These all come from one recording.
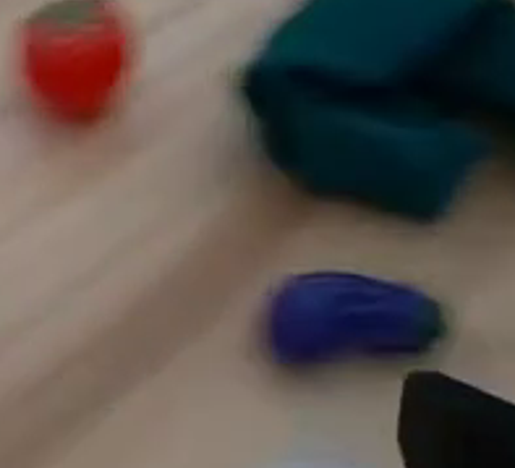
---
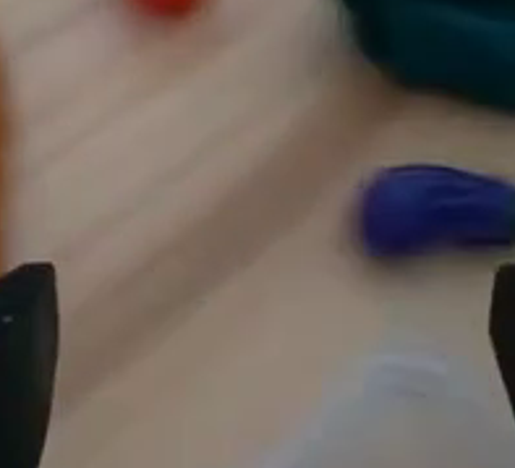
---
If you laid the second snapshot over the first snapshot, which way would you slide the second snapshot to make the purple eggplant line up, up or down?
Down
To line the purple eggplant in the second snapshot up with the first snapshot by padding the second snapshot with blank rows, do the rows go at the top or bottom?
Top
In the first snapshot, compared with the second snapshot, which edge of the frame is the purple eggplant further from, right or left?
Right
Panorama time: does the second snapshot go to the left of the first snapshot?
Yes
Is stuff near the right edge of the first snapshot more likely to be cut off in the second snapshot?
Yes
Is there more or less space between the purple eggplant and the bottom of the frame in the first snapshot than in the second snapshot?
Less
